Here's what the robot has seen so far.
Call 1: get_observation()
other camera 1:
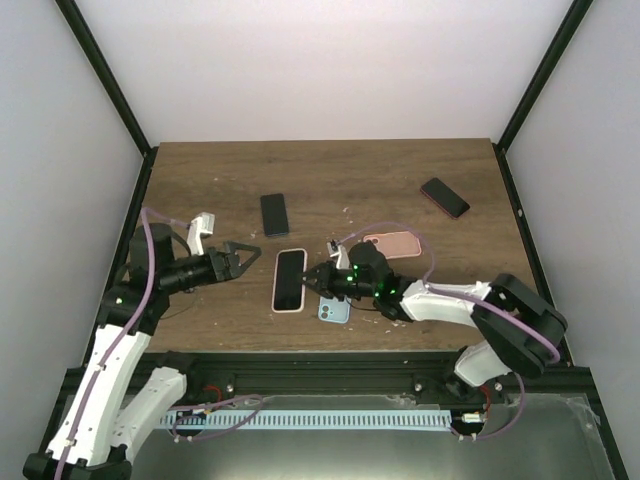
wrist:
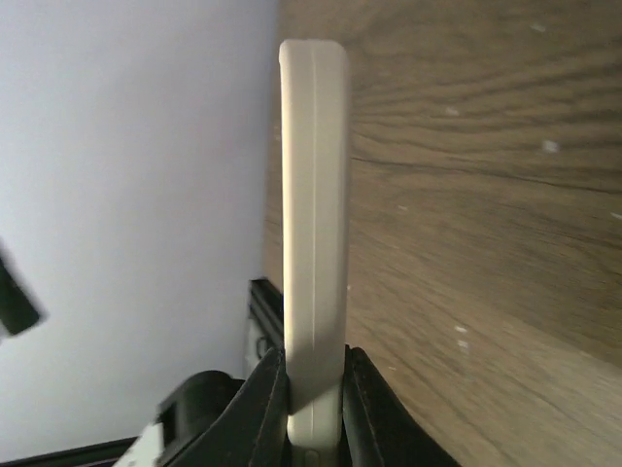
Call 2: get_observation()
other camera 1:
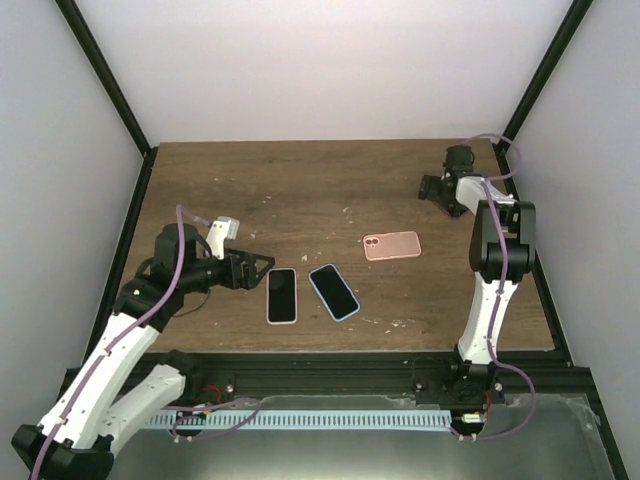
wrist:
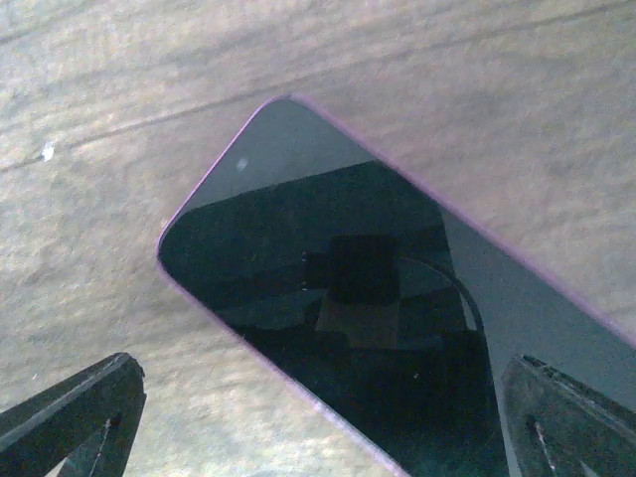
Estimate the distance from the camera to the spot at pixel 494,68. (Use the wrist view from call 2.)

Around 0.130 m.

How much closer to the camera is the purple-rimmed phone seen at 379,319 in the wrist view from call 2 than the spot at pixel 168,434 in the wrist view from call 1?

0.223 m.

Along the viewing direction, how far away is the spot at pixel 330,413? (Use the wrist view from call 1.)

Around 0.076 m.

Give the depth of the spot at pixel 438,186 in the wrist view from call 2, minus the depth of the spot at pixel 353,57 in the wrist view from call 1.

-0.210 m.

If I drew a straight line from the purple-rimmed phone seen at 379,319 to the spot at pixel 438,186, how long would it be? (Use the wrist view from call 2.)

Around 0.048 m.

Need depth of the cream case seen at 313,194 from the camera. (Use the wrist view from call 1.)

Around 0.065 m.

